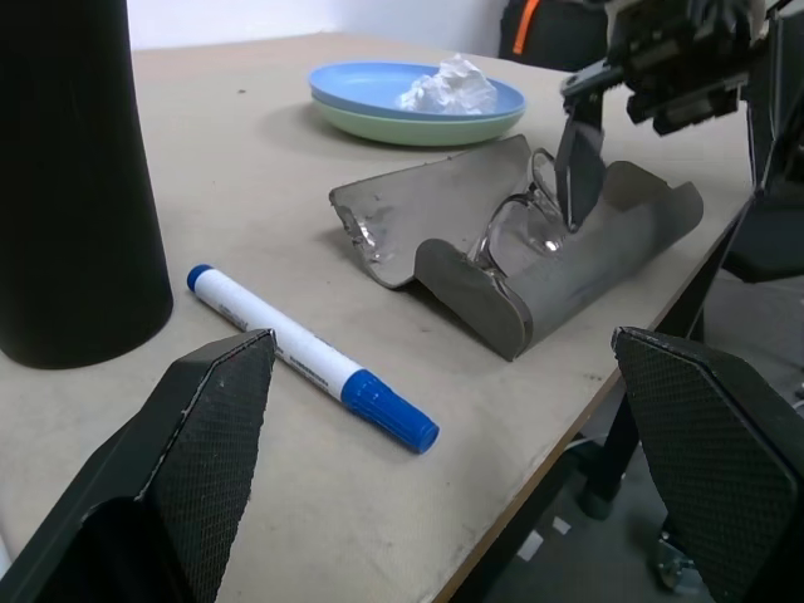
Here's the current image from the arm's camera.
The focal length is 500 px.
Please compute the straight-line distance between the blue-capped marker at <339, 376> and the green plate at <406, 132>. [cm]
around 25.0cm
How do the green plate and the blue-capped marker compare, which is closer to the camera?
the blue-capped marker
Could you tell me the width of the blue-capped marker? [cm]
around 1.2cm
